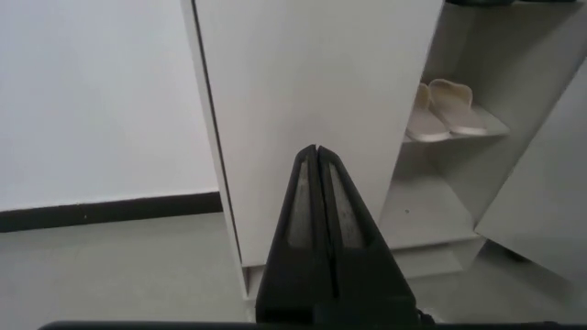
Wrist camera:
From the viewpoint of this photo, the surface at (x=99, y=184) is 30 inches away.
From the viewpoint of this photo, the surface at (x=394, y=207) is 29 inches away.
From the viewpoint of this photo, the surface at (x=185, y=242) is 31 inches away.
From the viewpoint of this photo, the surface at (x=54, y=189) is 30 inches away.
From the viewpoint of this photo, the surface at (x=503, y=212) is 24 inches away.
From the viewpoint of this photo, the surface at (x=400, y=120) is 17 inches away.
